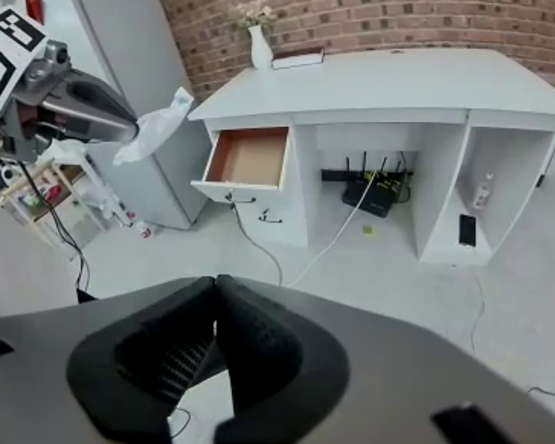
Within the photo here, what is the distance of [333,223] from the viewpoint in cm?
140.4

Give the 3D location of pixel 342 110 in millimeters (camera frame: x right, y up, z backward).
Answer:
(207, 316, -649)

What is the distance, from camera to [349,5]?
823 mm

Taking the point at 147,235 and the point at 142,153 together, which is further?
the point at 147,235

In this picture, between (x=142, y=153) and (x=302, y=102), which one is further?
(x=302, y=102)

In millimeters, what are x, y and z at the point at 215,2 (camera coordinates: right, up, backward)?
(-261, 1173, -859)

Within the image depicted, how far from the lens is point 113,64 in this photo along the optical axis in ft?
2.234

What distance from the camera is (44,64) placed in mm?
114

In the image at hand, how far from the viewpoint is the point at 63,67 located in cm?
13.8

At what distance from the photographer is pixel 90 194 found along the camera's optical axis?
146.5 centimetres

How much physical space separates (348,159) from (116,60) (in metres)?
1.403

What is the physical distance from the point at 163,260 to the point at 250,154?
89.7cm

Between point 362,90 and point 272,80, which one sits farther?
point 272,80

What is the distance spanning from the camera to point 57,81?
5.27 inches

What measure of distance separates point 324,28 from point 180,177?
117.0 cm

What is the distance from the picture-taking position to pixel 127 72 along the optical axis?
764 millimetres

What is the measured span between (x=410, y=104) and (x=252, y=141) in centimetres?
63.4

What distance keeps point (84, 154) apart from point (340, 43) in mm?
1686

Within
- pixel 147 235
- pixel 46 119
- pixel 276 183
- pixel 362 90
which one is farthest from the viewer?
pixel 147 235

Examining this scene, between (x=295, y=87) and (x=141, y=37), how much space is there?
84.9 cm

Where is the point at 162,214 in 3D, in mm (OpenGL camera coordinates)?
(-744, 24, -1405)

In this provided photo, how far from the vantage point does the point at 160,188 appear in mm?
1188

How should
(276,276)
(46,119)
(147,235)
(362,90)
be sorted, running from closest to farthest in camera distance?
1. (46,119)
2. (362,90)
3. (276,276)
4. (147,235)
